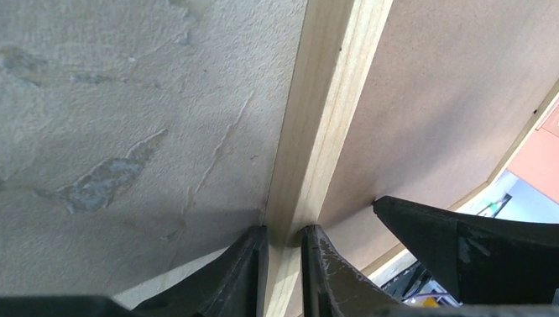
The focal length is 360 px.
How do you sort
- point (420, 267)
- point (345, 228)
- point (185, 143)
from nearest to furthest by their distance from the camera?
point (185, 143) < point (345, 228) < point (420, 267)

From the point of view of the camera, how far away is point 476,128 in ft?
0.801

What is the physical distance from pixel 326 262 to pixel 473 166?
0.266m

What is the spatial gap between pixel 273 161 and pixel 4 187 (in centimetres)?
7.4

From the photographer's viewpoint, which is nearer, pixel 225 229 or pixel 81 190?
pixel 81 190

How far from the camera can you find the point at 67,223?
9.0 cm

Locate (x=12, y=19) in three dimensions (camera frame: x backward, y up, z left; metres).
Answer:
(-0.060, 0.022, 0.042)

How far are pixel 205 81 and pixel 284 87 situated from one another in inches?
1.07

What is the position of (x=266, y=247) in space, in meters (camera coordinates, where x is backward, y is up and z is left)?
(-0.138, -0.034, 0.005)

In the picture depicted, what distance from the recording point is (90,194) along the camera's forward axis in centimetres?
8.9

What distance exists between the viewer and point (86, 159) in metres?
0.083

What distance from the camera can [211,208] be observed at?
0.122 m

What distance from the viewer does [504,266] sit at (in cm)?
16.0

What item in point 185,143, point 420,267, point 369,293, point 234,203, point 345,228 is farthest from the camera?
point 420,267

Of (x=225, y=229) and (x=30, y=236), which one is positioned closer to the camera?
(x=30, y=236)

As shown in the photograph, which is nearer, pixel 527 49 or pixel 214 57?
pixel 214 57

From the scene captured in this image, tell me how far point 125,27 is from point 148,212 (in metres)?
0.053

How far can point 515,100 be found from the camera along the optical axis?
0.874ft

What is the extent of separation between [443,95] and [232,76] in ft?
0.406

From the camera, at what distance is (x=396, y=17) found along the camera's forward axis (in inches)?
4.55

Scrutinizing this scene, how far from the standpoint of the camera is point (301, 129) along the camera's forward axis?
0.114m

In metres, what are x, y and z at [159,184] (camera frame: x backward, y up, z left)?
(-0.100, -0.007, 0.033)
